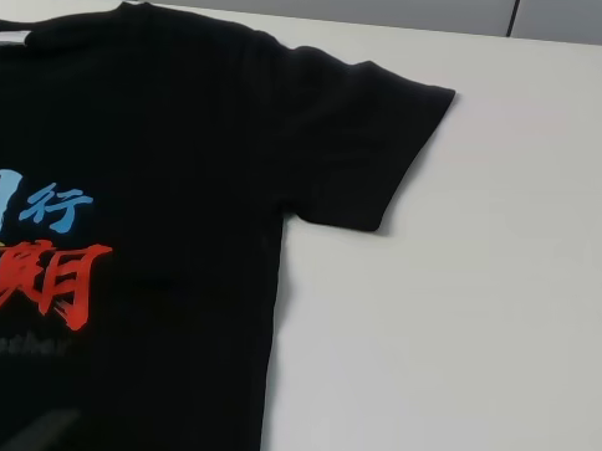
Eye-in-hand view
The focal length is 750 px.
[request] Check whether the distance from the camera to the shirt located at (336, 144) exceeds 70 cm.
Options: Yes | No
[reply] No
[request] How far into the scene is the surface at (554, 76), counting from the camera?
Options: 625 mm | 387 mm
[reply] 625 mm
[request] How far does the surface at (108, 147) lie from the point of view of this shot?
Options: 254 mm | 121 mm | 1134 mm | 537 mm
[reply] 537 mm
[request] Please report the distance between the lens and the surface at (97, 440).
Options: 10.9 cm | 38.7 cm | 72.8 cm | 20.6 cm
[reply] 38.7 cm
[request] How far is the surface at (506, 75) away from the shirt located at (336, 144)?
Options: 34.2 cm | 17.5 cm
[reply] 17.5 cm
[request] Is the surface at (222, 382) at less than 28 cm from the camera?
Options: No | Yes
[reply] No
